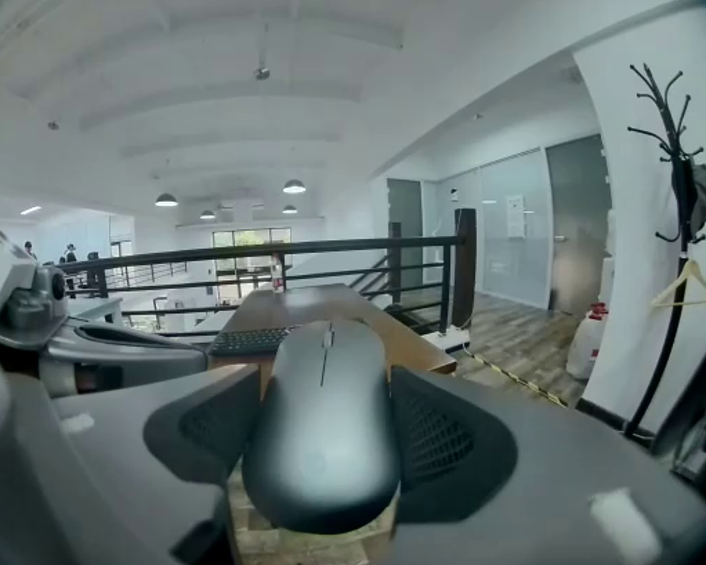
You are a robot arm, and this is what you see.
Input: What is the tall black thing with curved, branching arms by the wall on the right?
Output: A coat rack
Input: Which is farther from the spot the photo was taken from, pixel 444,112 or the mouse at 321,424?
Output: Pixel 444,112
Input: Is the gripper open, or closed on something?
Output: Closed on a computer mouse
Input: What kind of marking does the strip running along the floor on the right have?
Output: It has yellow and black stripes.
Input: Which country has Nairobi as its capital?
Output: Kenya
